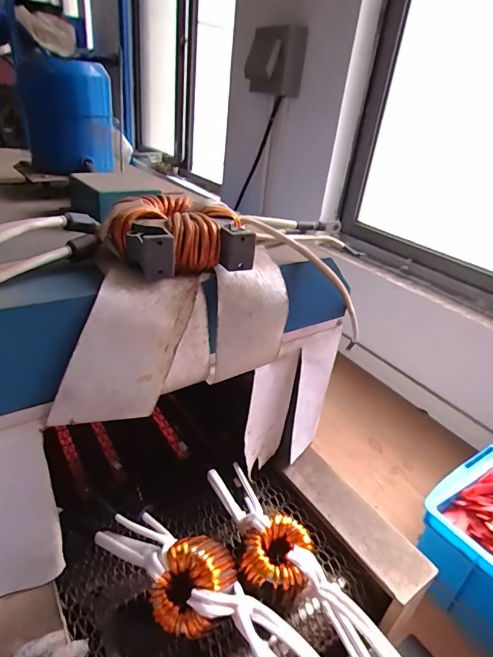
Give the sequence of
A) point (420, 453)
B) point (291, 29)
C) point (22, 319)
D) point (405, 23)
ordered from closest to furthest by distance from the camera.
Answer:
1. point (22, 319)
2. point (420, 453)
3. point (405, 23)
4. point (291, 29)

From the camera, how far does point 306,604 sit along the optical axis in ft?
1.475

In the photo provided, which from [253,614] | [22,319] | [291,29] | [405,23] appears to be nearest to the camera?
[22,319]

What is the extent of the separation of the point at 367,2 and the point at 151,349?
1.375 metres

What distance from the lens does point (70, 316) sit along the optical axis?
0.300 m

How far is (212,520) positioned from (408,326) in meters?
0.799

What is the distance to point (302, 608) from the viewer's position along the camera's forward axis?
44.6 cm

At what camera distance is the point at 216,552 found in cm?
40.0

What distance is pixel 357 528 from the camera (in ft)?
1.688

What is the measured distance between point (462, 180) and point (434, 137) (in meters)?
0.179

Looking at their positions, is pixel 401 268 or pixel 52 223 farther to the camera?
pixel 401 268

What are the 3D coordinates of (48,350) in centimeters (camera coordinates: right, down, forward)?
(-15.2, 1.7, 30.6)

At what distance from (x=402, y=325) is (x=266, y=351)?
81.4cm

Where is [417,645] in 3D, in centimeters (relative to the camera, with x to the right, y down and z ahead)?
(26.0, 48.4, 60.5)

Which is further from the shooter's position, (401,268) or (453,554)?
(401,268)

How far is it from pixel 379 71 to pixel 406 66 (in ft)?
0.255

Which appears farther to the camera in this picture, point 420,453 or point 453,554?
point 420,453

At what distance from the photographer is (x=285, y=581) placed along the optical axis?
409mm

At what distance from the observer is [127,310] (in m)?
0.317

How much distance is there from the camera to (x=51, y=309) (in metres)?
0.289

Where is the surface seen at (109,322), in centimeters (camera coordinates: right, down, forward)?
(-10.8, -0.5, 31.3)

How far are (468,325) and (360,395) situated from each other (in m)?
0.325

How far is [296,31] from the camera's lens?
53.67 inches
